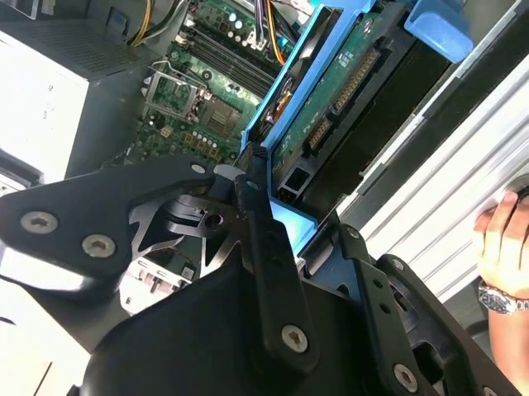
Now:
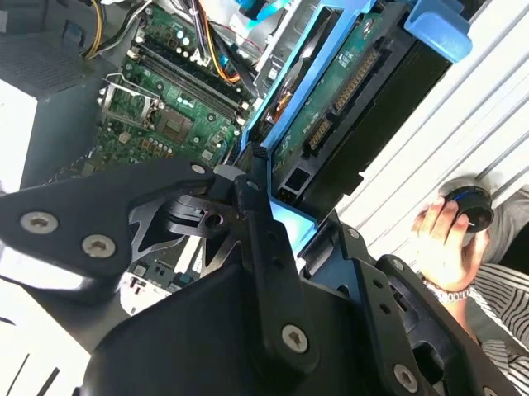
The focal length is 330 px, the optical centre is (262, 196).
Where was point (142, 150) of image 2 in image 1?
[184, 145]
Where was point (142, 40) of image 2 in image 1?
[193, 23]
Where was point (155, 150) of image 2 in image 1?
[199, 145]
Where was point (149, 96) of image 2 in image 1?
[195, 85]
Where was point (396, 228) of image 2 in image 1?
[456, 228]
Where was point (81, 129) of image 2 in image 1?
[123, 121]
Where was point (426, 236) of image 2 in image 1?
[497, 237]
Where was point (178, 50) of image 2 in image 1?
[230, 34]
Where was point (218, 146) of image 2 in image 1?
hidden
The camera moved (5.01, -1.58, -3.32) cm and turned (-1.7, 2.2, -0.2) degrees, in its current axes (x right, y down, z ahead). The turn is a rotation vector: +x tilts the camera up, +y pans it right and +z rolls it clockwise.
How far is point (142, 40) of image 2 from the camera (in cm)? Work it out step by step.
Match in image 1: (193, 23)
Lens distortion: small
Without the rotation = (193, 23) rotated by (1.7, -2.2, 0.2) degrees = (179, 8)
Parallax in x = 179 - 142 = 37 px
Pixels from centre = 179 - 262 = -83 px
Depth = (focal length * move right - pixels from centre * move ahead) / parallax = (330 * 5.01 - (-83) * (-3.32)) / 37 = (1653.3 - 275.56) / 37 = 1377.74 / 37 = 37.2 cm
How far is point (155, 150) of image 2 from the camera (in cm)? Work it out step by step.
Match in image 1: (199, 145)
Lens distortion: small
Without the rotation = (199, 145) rotated by (1.7, -2.2, 0.2) degrees = (186, 134)
Parallax in x = 186 - 155 = 31 px
Pixels from centre = 186 - 262 = -76 px
Depth = (focal length * move right - pixels from centre * move ahead) / parallax = (330 * 5.01 - (-76) * (-3.32)) / 31 = (1653.3 - 252.32) / 31 = 1400.98 / 31 = 45.2 cm
